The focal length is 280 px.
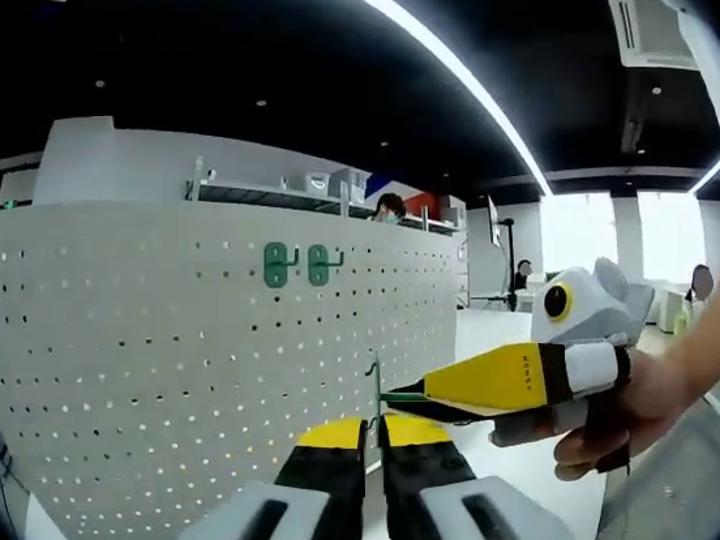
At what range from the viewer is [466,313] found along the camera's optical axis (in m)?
1.841

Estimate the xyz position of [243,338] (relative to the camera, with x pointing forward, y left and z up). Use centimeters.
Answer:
(23.5, 10.9, -6.2)

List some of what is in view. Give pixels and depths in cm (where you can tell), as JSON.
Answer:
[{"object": "white pegboard mounting plate", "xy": [142, 361], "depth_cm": 16.7}, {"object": "loose green hook", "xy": [376, 384]}]

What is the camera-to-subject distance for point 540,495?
219 millimetres

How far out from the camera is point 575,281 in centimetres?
14.8

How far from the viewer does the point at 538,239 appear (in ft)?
15.052

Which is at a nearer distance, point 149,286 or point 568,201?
point 149,286

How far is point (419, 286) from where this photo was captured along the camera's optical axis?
42.8 centimetres

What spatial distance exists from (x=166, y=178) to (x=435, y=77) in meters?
2.751

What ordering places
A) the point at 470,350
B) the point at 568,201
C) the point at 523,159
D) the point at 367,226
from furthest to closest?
the point at 568,201
the point at 523,159
the point at 470,350
the point at 367,226

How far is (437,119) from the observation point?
2.897 m

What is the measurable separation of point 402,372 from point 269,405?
0.218 m

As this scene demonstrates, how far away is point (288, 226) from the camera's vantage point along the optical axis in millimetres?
272

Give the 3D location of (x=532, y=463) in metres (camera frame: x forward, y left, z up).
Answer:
(0.294, -0.276, -0.305)

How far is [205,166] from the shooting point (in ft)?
7.641

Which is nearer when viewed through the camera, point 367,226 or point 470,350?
point 367,226

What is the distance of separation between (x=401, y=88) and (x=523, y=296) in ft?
9.388

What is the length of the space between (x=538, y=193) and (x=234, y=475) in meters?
5.939
